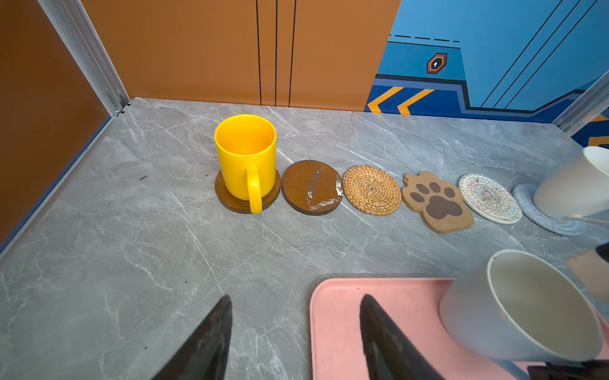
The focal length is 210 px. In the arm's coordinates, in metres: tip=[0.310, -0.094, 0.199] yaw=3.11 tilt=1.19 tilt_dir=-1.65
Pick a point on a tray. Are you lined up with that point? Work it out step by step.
Tray: at (409, 297)
Where the gripper would land if lowered vertically: (276, 355)
Gap right in the picture ~ 0.170 m
Gap up in the picture ~ 0.056 m
Picture right, in the arm's axes = (cos(yaw), sin(yaw)) = (cos(3.11), sin(3.11)) = (-1.000, 0.032)
Picture up, in the arm's axes = (-sin(yaw), cos(yaw)) = (-0.032, -1.000)
Move = gap right * picture right + gap up * picture up = 0.170 * (-1.000, 0.032) + 0.056 * (-0.032, -1.000) = (-0.172, -0.051) m
Goal = tip + move = (0.310, -0.094) + (-0.172, -0.051) = (0.138, -0.145) m
Distance to move = sqrt((-0.172)**2 + (-0.051)**2) = 0.179 m
Lined up (within 0.02 m)? 0.179 >= 0.02, so no
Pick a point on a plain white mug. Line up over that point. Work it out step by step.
Plain white mug: at (529, 293)
Where the gripper would land if lowered vertically: (276, 355)
Gap right in the picture ~ 0.257 m
Gap up in the picture ~ 0.042 m
Picture right, in the arm's axes = (cos(yaw), sin(yaw)) = (cos(3.11), sin(3.11)) = (-1.000, 0.032)
Picture up, in the arm's axes = (-sin(yaw), cos(yaw)) = (-0.032, -1.000)
Move = gap right * picture right + gap up * picture up = 0.257 * (-1.000, 0.032) + 0.042 * (-0.032, -1.000) = (-0.258, -0.034) m
Goal = tip + move = (0.310, -0.094) + (-0.258, -0.034) = (0.052, -0.128) m
Distance to move = sqrt((-0.258)**2 + (-0.034)**2) = 0.260 m
Already lined up (within 0.02 m)? 0.260 >= 0.02, so no
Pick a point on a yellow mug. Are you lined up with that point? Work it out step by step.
Yellow mug: at (246, 133)
Where the gripper would land if lowered vertically: (276, 355)
Gap right in the picture ~ -0.062 m
Gap up in the picture ~ 0.243 m
Picture right, in the arm's axes = (cos(yaw), sin(yaw)) = (cos(3.11), sin(3.11)) = (-1.000, 0.032)
Picture up, in the arm's axes = (-sin(yaw), cos(yaw)) = (-0.032, -1.000)
Move = gap right * picture right + gap up * picture up = -0.062 * (-1.000, 0.032) + 0.243 * (-0.032, -1.000) = (0.054, -0.245) m
Goal = tip + move = (0.310, -0.094) + (0.054, -0.245) = (0.364, -0.339) m
Distance to move = sqrt(0.054**2 + (-0.245)**2) = 0.251 m
Lined up (within 0.02 m)? 0.251 >= 0.02, so no
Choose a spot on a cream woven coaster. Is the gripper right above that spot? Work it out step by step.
Cream woven coaster: at (371, 187)
Where the gripper would land if lowered vertically: (276, 355)
Gap right in the picture ~ 0.158 m
Gap up in the picture ~ 0.227 m
Picture right, in the arm's axes = (cos(yaw), sin(yaw)) = (cos(3.11), sin(3.11)) = (-1.000, 0.032)
Picture up, in the arm's axes = (-sin(yaw), cos(yaw)) = (-0.032, -1.000)
Move = gap right * picture right + gap up * picture up = 0.158 * (-1.000, 0.032) + 0.227 * (-0.032, -1.000) = (-0.165, -0.222) m
Goal = tip + move = (0.310, -0.094) + (-0.165, -0.222) = (0.145, -0.316) m
Distance to move = sqrt((-0.165)**2 + (-0.222)**2) = 0.277 m
Lined up (within 0.02 m)? 0.277 >= 0.02, so no
